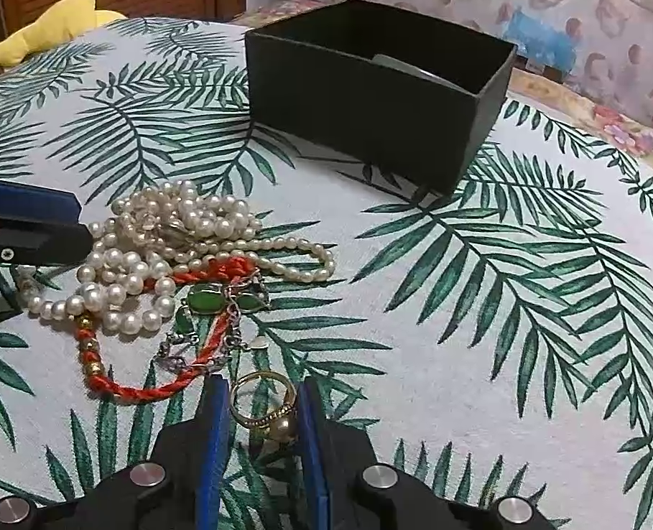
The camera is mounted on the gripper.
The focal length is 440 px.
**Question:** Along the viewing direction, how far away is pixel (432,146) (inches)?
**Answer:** 8in

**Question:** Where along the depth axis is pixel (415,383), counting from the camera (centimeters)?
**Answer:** 15cm

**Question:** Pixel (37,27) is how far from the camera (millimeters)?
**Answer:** 537mm

